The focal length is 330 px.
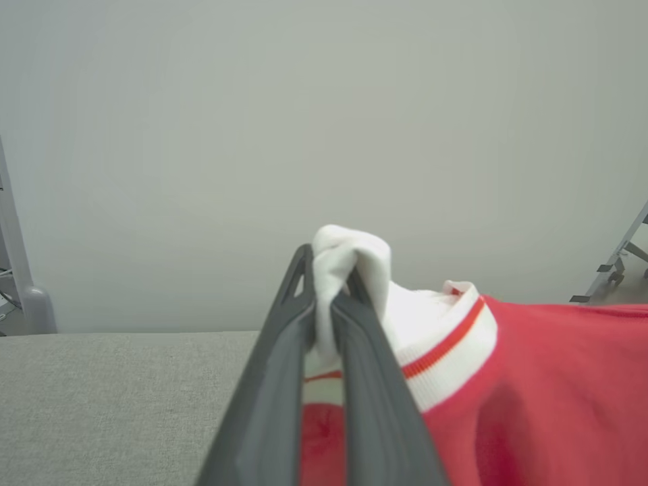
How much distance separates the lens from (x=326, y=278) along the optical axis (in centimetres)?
8.6

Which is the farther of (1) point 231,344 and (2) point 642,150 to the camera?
(2) point 642,150

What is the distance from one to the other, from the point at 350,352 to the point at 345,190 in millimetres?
489

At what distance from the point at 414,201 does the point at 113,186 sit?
0.486m

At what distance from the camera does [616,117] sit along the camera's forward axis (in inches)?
22.62

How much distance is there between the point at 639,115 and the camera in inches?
22.90

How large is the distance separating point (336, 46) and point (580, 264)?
0.717 m

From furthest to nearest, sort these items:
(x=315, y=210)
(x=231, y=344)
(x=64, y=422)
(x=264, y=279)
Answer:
(x=264, y=279)
(x=315, y=210)
(x=231, y=344)
(x=64, y=422)

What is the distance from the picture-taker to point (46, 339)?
337 mm

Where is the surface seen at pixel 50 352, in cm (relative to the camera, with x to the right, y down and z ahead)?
(-28.1, 11.3, 31.8)

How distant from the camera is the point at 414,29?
0.442m

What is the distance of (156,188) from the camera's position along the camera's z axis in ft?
1.587

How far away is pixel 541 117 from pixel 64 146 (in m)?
0.737

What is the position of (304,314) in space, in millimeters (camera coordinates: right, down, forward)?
(-5, 16, 75)

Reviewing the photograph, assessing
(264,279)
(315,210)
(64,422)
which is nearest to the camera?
(64,422)

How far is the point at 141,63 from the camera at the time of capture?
397 millimetres

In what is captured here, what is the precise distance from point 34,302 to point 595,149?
104.0cm

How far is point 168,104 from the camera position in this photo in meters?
0.428

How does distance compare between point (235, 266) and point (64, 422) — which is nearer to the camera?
point (64, 422)

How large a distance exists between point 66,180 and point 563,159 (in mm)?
825

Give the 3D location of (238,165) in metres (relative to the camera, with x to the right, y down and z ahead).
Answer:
(-0.130, -0.118, 0.490)

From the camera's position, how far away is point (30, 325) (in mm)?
543

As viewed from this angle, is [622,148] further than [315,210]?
Yes
